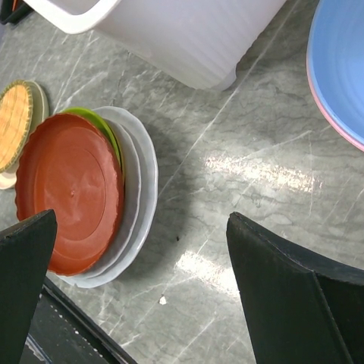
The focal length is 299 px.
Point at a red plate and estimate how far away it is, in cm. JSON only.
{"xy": [68, 190], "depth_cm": 33.9}
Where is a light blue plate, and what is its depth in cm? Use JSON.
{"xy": [353, 68], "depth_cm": 22.0}
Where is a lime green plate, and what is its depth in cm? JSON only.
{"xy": [100, 121], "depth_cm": 31.0}
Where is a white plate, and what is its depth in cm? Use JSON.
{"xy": [136, 174], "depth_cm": 29.1}
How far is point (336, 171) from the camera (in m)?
0.23
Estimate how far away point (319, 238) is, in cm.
22.3
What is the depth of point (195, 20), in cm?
21.0
